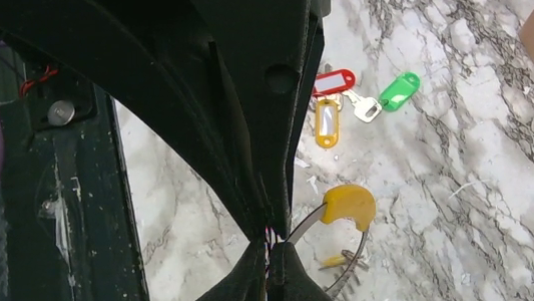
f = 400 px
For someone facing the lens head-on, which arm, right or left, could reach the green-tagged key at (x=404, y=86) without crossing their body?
Left.
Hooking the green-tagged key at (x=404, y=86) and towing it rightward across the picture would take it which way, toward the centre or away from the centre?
Away from the centre.
